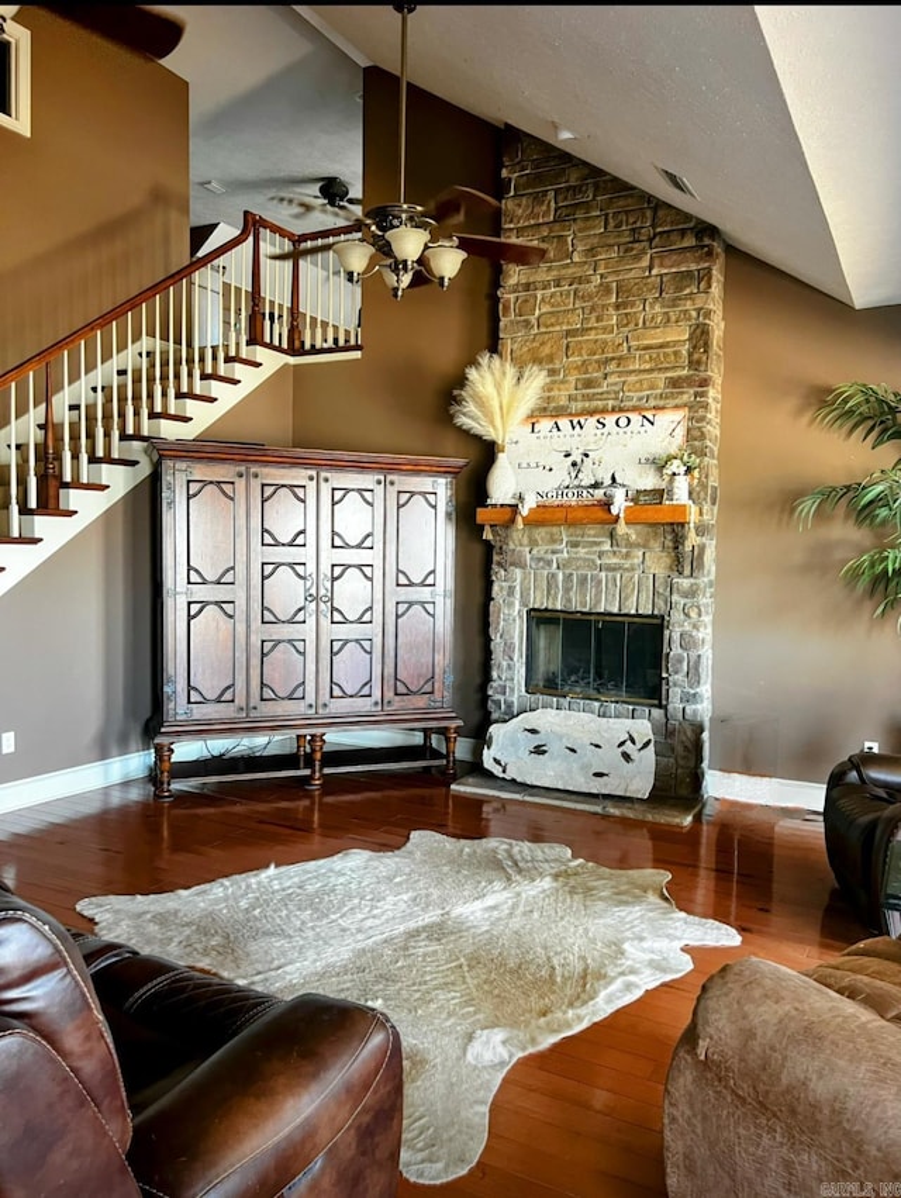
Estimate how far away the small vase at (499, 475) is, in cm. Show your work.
Opposite edges: (501, 446), (501, 504)
Physical size ≈ 38.6 cm
Size in the image = 504 − 446 = 58 px
Focal length ≈ 830 px
Depth = focal length × physical size / size in the image = 830 × 38.6 / 58 = 552.4 cm
